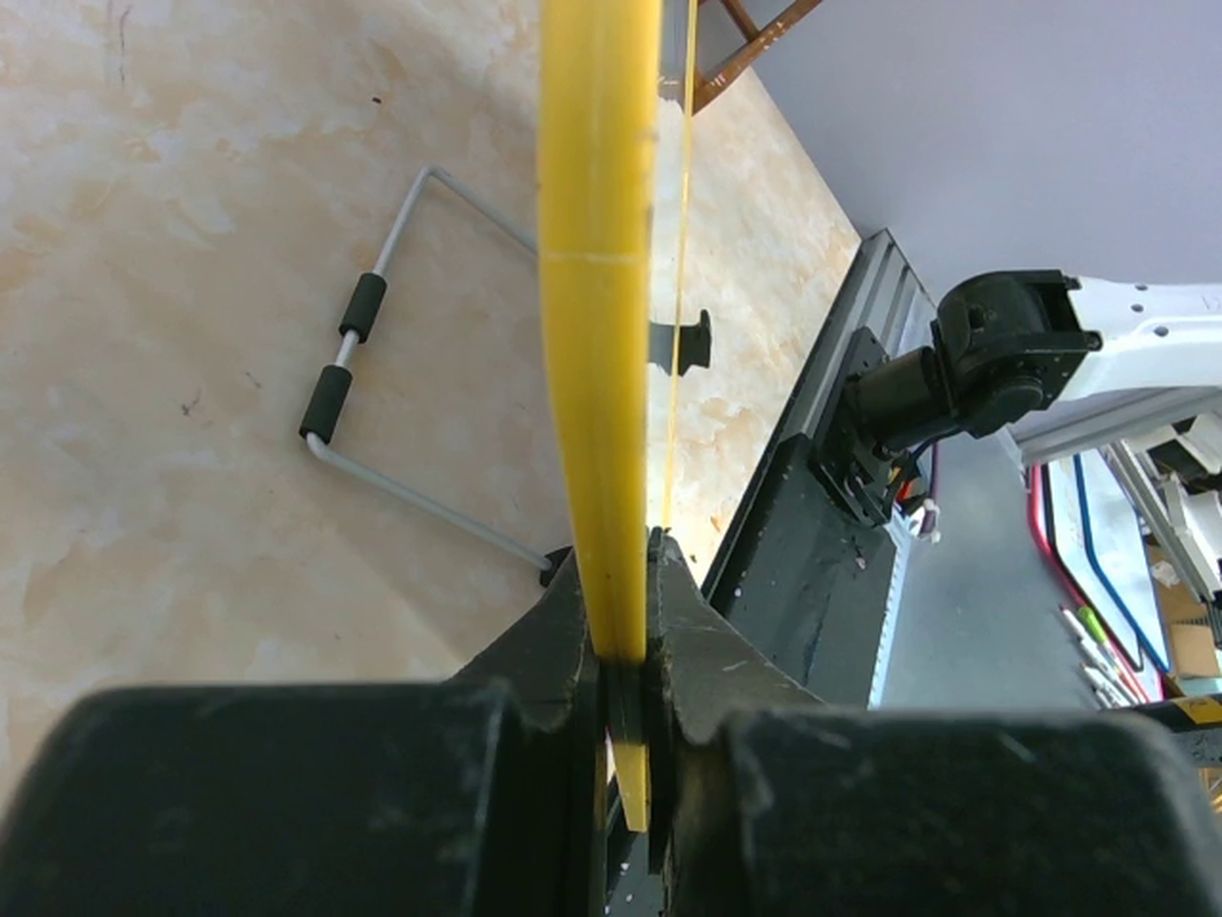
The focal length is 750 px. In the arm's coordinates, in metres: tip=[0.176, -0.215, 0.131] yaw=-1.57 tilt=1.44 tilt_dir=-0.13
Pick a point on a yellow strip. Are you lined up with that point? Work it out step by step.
Yellow strip: at (600, 46)
Where the gripper would land if lowered vertically: (362, 666)
Error right in the image: about -0.073 m (measured parallel to the ground, though from here the point appears right of the landing spot)
Error up in the image: about -0.006 m (measured parallel to the ground, though from here the point appears above the landing spot)
Image right, in the arm's axes = (cos(yaw), sin(yaw)) = (cos(-1.57), sin(-1.57)) = (0.001, -1.000)
Image up, in the arm's axes = (-sin(yaw), cos(yaw)) = (1.000, 0.001)
Move = error right * image right + error up * image up = -0.073 * (0.001, -1.000) + (-0.006) * (1.000, 0.001) = (-0.006, 0.073) m
Target = tip + move = (0.176, -0.215) + (-0.006, 0.073) = (0.170, -0.142) m
Distance to move = sqrt((-0.006)^2 + 0.073^2) = 0.073 m
Lined up (within 0.02 m)? 0.073 >= 0.02, so no
